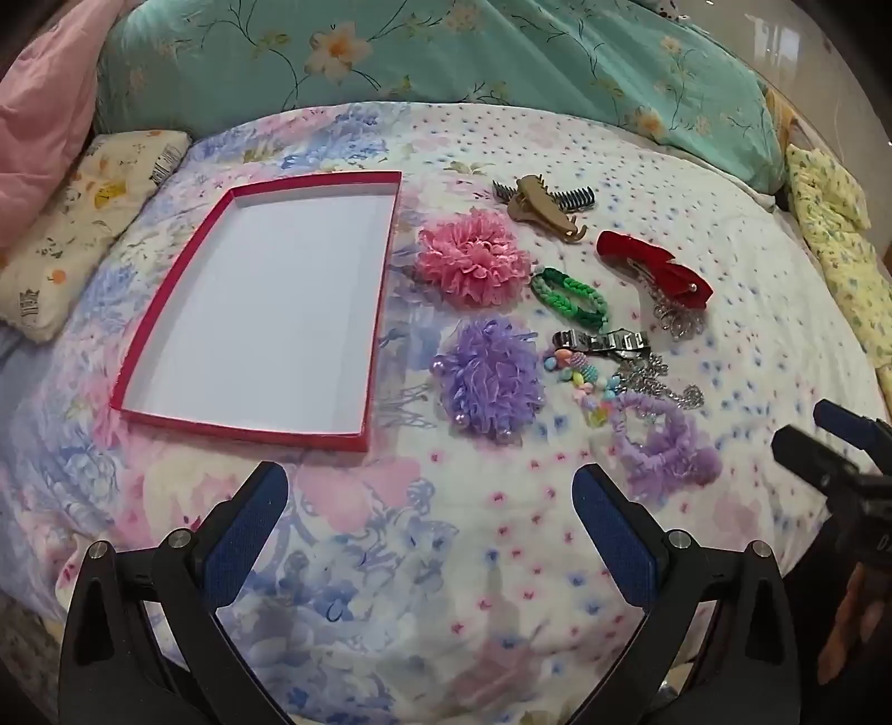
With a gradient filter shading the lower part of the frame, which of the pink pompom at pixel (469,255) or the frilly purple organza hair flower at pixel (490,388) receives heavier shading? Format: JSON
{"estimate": "the frilly purple organza hair flower"}

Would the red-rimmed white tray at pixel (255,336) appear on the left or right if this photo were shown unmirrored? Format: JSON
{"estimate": "left"}

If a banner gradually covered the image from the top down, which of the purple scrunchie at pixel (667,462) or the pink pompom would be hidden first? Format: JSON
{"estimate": "the pink pompom"}

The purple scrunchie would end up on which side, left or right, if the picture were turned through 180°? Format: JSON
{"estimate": "left"}

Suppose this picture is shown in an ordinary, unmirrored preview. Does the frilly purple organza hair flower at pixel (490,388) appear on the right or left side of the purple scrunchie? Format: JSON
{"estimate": "left"}

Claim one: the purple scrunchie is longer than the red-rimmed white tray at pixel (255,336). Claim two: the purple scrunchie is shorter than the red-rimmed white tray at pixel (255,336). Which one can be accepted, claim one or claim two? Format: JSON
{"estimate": "claim two"}

